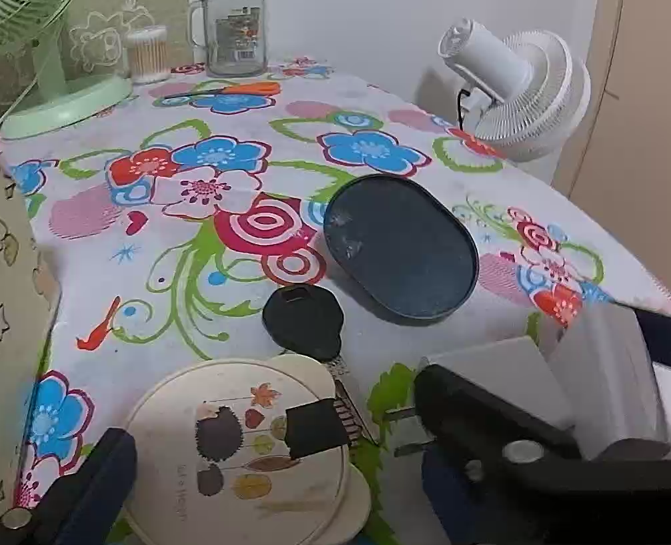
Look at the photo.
ok so the oval tray near (400, 248) and the surface at (475, 33), which one is further away from the camera in this shot
A) the surface at (475, 33) B) the oval tray near (400, 248)
A

Camera distance of the surface at (203, 276)?
A) 37cm B) 18cm
B

Now determine: the surface at (533, 371) or the surface at (480, 170), which is farther from the camera?
A) the surface at (480, 170) B) the surface at (533, 371)
A

Is the surface at (282, 112) further back in the scene than the surface at (224, 343)?
A) Yes B) No
A

How distant is the oval tray near (400, 248) from the surface at (475, 33)?
A) 36cm B) 96cm C) 59cm
C

Tell me the distance from the viewpoint to the surface at (293, 286).
A) 17cm B) 32cm
A

